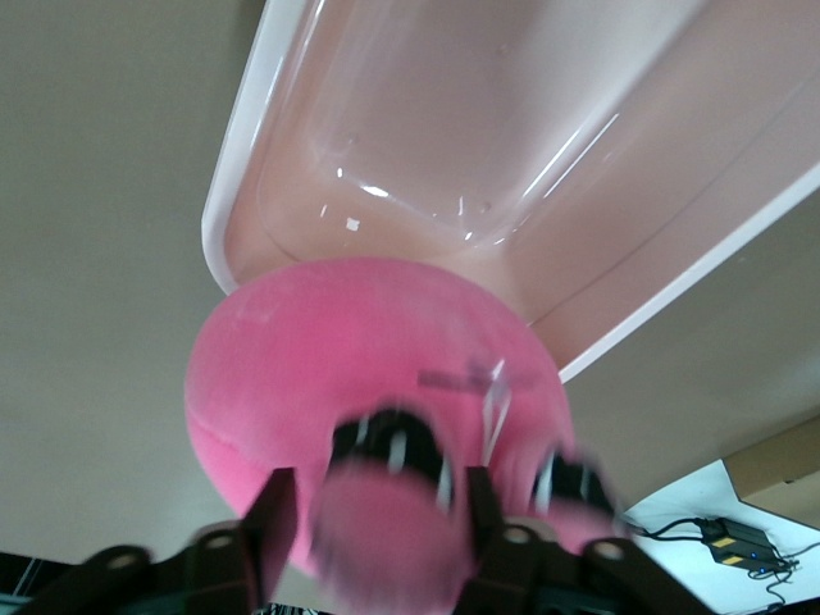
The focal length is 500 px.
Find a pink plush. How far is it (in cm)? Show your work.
Pixel: (320, 345)
Opposite edges: (229, 502), (547, 354)
Size in pixels = √((547 − 229)² + (502 − 354)²) = 351 px
Actual size ≈ 13.8 cm
Distance = focal length × actual size / size in pixels = 500 × 13.8 / 351 = 19.7 cm
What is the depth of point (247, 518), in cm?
12.6
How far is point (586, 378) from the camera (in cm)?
54.2
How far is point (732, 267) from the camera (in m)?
0.43
